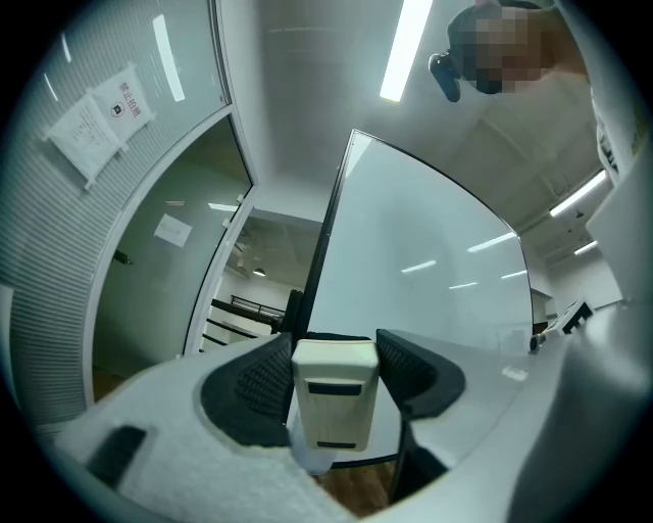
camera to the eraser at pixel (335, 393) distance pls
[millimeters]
The camera is 70 mm from the eraser at pixel (335, 393).
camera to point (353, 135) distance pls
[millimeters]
The camera is 435 mm from point (353, 135).
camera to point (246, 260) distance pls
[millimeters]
The camera is 3932 mm from point (246, 260).
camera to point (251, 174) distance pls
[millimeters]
The camera is 1483 mm from point (251, 174).
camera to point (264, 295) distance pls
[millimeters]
The camera is 3919 mm from point (264, 295).
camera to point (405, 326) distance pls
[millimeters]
The camera is 271 mm from point (405, 326).
